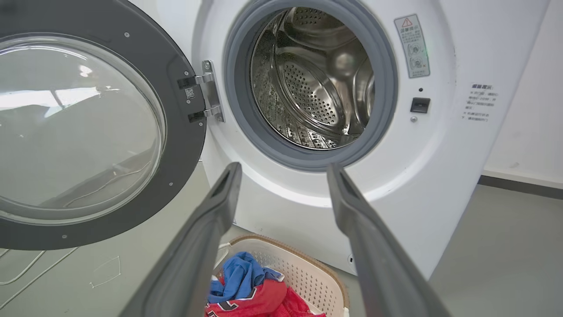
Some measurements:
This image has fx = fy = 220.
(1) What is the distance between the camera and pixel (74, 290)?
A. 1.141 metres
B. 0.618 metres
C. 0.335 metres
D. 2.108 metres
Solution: B.
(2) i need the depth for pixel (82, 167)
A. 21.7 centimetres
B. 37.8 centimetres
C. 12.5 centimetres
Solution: B.
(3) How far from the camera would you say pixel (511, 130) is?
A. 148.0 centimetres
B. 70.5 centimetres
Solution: B.
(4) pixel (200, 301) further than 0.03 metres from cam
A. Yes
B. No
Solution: A.
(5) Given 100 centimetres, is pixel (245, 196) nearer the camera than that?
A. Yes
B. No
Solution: A.
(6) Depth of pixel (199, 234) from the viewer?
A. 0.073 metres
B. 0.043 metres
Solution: A.
